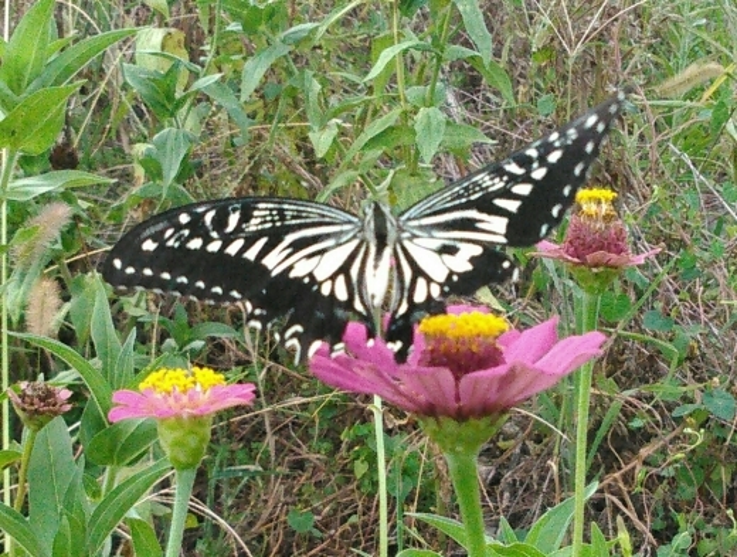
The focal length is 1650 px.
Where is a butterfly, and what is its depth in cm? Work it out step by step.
Location: (366, 245)
Edges: (111, 284), (583, 182)
Size in pixels = sqrt((583 - 111)**2 + (284 - 182)**2) = 483 px
True size ~ 10.1 cm
Distance = focal length * true size / size in pixels = 1650 * 10.1 / 483 = 34.5 cm
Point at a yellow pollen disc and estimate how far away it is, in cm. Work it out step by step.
Location: (464, 326)
Edges: (420, 326), (508, 325)
Size in pixels = sqrt((508 - 420)**2 + (326 - 325)**2) = 88 px
True size ~ 1.6 cm
Distance = focal length * true size / size in pixels = 1650 * 1.6 / 88 = 30.0 cm
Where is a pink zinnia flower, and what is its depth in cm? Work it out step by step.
Location: (458, 366)
Edges: (313, 372), (600, 352)
Size in pixels = sqrt((600 - 313)**2 + (372 - 352)**2) = 288 px
True size ~ 5.0 cm
Distance = focal length * true size / size in pixels = 1650 * 5.0 / 288 = 28.6 cm
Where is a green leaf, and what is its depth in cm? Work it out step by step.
Location: (50, 479)
Edges: (47, 550), (57, 417)
Size in pixels = sqrt((57 - 47)**2 + (550 - 417)**2) = 133 px
True size ~ 2.8 cm
Distance = focal length * true size / size in pixels = 1650 * 2.8 / 133 = 34.7 cm
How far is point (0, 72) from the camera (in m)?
0.382
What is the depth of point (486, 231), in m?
0.338
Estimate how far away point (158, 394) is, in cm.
31.8
